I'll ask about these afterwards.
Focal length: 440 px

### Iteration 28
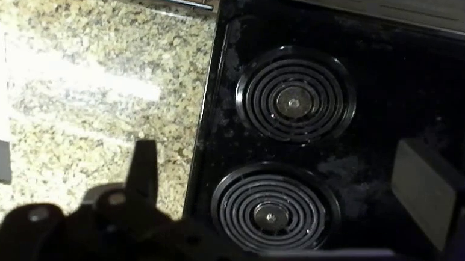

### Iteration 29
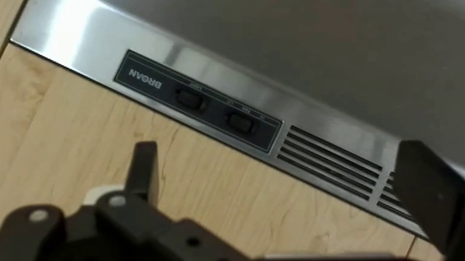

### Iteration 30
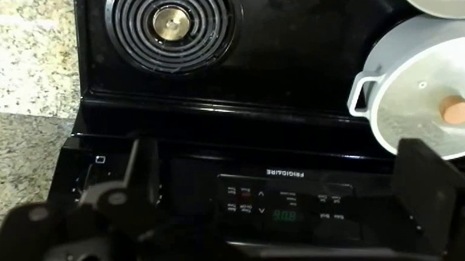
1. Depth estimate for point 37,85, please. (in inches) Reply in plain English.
I'd say 34.7 inches.
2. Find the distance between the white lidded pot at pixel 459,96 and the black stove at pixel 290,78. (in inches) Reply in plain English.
About 11.3 inches apart.
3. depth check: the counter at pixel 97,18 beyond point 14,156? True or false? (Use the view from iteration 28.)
false
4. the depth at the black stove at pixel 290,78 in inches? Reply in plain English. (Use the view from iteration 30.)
Roughly 33.7 inches.
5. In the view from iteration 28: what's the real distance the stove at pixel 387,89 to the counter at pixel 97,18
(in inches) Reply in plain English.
Roughly 19.0 inches in a straight line.
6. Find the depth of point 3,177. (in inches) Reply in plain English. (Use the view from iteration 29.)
Depth: 14.3 inches.
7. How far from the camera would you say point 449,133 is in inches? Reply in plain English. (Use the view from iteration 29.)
It's about 12.9 inches away.
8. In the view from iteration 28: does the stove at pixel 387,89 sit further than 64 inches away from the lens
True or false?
false
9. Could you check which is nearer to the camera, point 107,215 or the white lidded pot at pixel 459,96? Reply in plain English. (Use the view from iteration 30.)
Point 107,215, I think.
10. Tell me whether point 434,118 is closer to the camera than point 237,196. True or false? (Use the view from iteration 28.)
true
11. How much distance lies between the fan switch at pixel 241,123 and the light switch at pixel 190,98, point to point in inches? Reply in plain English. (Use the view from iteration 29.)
My estimate is 1.8 inches.
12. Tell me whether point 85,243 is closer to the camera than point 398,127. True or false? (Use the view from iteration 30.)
true
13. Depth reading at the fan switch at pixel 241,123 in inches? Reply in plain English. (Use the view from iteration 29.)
That's 14.3 inches.
